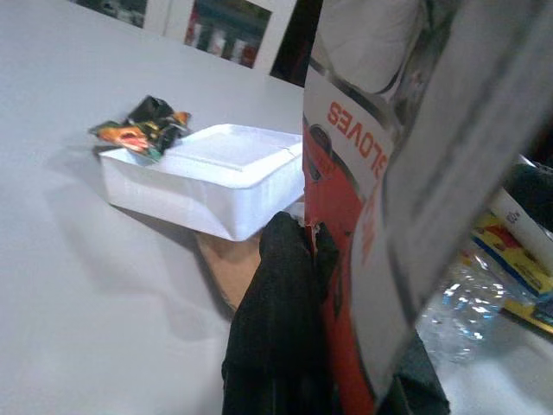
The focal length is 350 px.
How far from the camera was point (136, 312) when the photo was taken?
0.155 meters

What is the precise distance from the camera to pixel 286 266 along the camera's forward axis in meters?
0.069

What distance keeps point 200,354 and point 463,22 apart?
148 mm

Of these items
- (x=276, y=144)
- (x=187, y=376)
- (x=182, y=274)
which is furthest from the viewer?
(x=276, y=144)

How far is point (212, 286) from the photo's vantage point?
0.189 meters

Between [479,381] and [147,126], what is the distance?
0.881 ft

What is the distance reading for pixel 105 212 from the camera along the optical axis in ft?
0.666

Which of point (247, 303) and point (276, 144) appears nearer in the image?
point (247, 303)

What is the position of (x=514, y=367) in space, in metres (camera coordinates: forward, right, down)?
(0.241, 0.163, 0.109)

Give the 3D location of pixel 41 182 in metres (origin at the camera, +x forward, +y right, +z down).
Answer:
(0.201, -0.136, -0.015)

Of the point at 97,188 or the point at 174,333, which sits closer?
the point at 174,333

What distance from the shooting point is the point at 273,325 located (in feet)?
0.198

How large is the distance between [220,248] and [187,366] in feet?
0.227

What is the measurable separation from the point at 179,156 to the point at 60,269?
3.37 inches

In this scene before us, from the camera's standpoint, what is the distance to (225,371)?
0.061 metres

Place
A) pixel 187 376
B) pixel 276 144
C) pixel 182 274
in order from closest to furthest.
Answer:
1. pixel 187 376
2. pixel 182 274
3. pixel 276 144

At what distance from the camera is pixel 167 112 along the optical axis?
298 millimetres

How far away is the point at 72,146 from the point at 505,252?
0.310 metres

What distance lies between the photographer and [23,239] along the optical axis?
0.165m

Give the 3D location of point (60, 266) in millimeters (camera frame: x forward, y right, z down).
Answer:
(160, -99, 26)

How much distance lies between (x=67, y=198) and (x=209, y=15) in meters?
0.997

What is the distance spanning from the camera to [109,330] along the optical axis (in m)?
0.143
